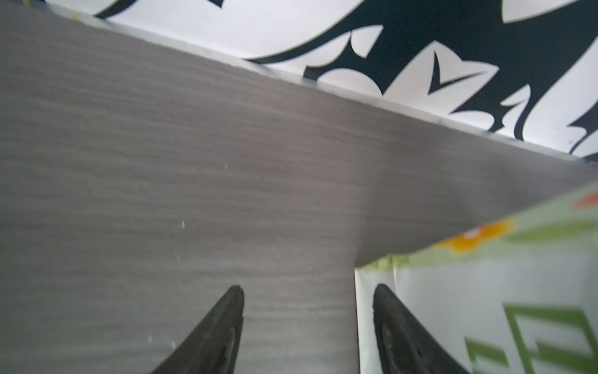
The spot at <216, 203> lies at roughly 6.8 in from the camera.
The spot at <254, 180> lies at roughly 7.5 in from the camera.
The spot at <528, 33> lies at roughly 9.0 in from the camera.
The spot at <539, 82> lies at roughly 11.2 in from the camera.
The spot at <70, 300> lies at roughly 5.0 in from the camera.
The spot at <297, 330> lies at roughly 6.3 in from the camera.
